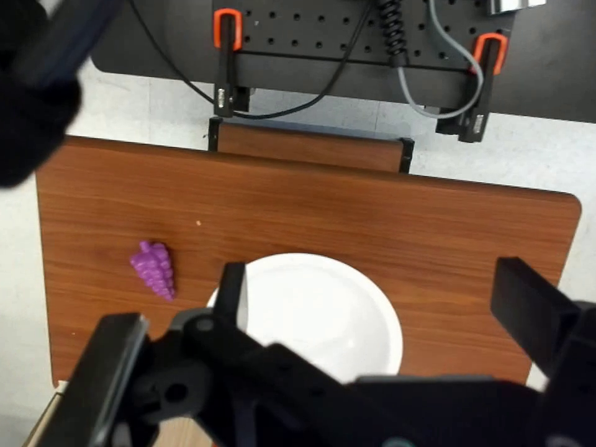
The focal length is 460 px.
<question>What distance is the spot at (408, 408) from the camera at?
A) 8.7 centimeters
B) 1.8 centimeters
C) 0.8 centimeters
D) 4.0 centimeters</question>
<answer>A</answer>
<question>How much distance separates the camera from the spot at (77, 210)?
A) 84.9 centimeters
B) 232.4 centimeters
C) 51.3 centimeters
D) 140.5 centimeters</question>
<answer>C</answer>
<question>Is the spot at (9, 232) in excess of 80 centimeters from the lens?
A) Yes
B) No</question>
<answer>A</answer>
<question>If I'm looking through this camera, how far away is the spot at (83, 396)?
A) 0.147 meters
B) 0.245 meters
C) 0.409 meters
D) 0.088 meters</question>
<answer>D</answer>
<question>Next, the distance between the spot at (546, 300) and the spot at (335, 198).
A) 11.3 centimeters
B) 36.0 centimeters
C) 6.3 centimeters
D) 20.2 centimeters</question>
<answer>B</answer>
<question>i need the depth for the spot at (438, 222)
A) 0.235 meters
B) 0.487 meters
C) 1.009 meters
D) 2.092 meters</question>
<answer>B</answer>
